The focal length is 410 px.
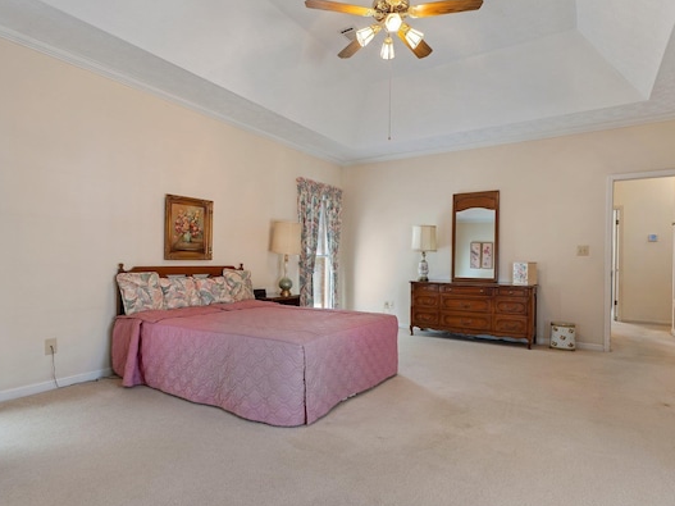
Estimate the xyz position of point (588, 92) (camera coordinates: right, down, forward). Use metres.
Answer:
(2.71, -1.72, 4.44)

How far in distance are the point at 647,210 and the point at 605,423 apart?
6260mm

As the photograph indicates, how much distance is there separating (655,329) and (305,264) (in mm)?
5679

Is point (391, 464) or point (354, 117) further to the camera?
point (354, 117)

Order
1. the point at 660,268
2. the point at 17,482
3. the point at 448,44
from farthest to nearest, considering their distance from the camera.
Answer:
1. the point at 660,268
2. the point at 448,44
3. the point at 17,482

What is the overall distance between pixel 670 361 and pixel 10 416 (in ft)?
19.7

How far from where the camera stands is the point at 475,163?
5.81 m

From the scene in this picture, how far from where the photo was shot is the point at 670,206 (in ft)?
23.4

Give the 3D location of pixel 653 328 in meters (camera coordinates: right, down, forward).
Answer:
(5.16, 1.24, 6.65)

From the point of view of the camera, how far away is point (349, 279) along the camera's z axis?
22.7 feet

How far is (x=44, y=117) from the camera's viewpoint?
129 inches

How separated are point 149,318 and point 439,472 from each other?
254 cm

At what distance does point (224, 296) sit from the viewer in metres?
4.41

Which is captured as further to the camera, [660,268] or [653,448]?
[660,268]

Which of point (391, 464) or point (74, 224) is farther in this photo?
point (74, 224)

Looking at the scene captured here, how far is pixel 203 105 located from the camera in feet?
14.7

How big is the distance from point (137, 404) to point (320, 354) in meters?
1.45

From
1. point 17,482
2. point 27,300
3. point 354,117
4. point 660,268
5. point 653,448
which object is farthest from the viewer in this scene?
point 660,268

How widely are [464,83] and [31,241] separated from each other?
474 cm

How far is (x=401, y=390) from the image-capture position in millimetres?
3355

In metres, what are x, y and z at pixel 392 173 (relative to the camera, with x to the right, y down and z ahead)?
(0.88, -1.26, 6.54)

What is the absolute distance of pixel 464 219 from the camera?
19.2ft

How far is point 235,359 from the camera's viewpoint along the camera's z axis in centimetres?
278
